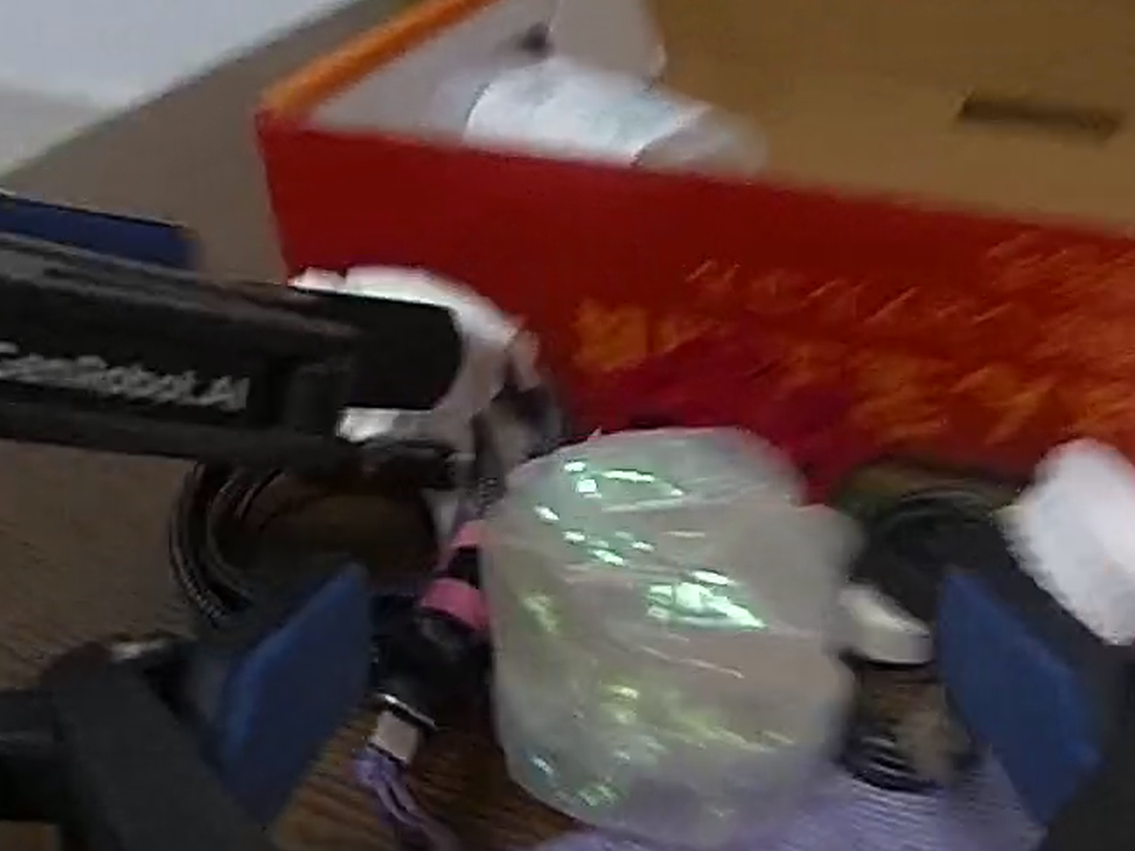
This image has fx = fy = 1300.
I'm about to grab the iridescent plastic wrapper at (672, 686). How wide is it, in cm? 5.0 cm.
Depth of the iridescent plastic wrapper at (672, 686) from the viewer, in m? 0.180 m.
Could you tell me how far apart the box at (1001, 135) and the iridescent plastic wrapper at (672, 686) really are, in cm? 31.7 cm.
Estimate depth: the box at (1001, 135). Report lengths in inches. 17.8 in.
